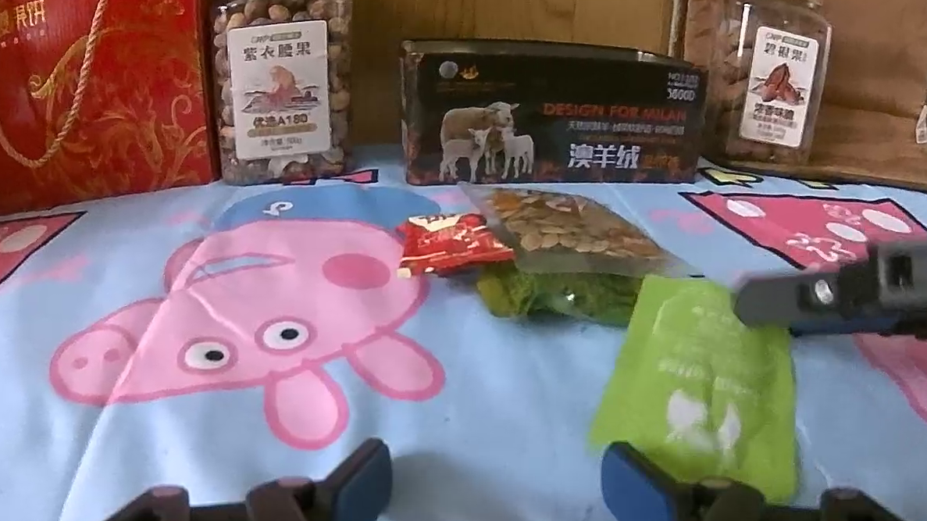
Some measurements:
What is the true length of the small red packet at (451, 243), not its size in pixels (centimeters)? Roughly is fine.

4 cm, roughly.

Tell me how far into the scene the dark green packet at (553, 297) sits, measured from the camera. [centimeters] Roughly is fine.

Maybe 22 cm.

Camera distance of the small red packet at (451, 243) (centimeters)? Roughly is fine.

Roughly 24 cm from the viewpoint.

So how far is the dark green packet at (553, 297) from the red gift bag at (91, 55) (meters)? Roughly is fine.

~0.33 m

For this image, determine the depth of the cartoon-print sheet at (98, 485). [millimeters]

Close to 139 mm.

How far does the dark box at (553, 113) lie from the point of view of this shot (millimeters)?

The dark box at (553, 113) sits about 343 mm away.

